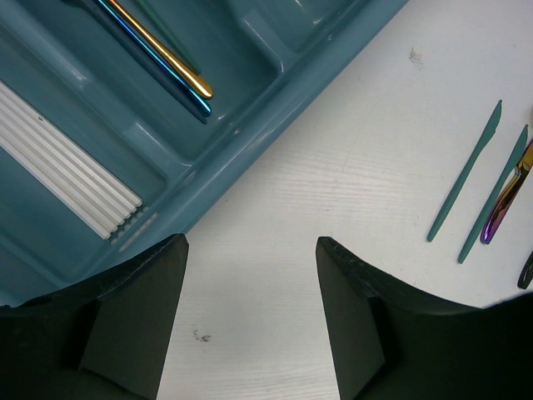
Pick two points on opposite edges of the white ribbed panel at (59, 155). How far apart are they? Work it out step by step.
True size ≈ 3.9 cm
Edges: (38, 179), (72, 141)
Apparent size = sqrt((72 - 38)^2 + (179 - 141)^2) = 51 px
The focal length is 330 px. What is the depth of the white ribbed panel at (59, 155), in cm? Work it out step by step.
Distance = focal length * true size / apparent size = 330 * 3.9 / 51 = 25.2 cm
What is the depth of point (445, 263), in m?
0.367
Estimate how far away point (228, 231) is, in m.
0.301
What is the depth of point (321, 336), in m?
0.332
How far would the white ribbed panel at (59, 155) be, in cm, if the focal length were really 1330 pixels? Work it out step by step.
Distance = focal length * true size / apparent size = 1330 * 3.9 / 51 = 101.7 cm
